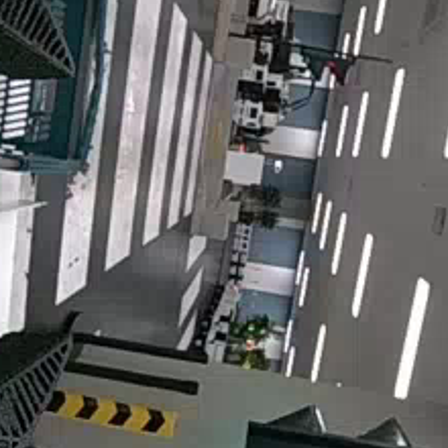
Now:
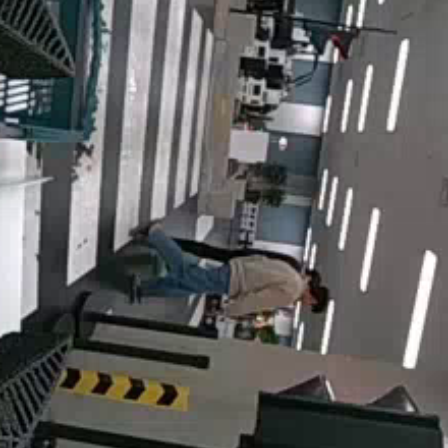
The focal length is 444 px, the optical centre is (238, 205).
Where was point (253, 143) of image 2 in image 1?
[248, 165]
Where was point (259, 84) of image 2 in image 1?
[256, 107]
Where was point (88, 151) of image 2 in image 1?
[83, 170]
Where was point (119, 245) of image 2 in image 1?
[110, 264]
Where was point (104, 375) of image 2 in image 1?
[90, 399]
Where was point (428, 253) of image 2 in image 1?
[421, 281]
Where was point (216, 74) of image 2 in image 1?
[214, 96]
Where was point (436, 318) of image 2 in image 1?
[428, 347]
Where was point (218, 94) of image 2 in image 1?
[216, 116]
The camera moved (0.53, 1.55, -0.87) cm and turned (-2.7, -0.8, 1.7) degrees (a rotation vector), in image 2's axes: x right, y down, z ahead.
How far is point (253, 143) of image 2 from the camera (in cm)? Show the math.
In image 1: (248, 165)
Lens distortion: small
Without the rotation = (248, 165) rotated by (2.7, 0.8, -1.7) degrees = (253, 143)
Shift in x = 253 − 253 = 0 px, too small to triangulate
Estimated depth ≈ 894.4 cm
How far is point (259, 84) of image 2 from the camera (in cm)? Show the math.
In image 1: (256, 107)
Lens distortion: small
Without the rotation = (256, 107) rotated by (2.7, 0.8, -1.7) degrees = (259, 84)
Shift in x = 259 − 259 = 0 px, too small to triangulate
Estimated depth ≈ 903.0 cm
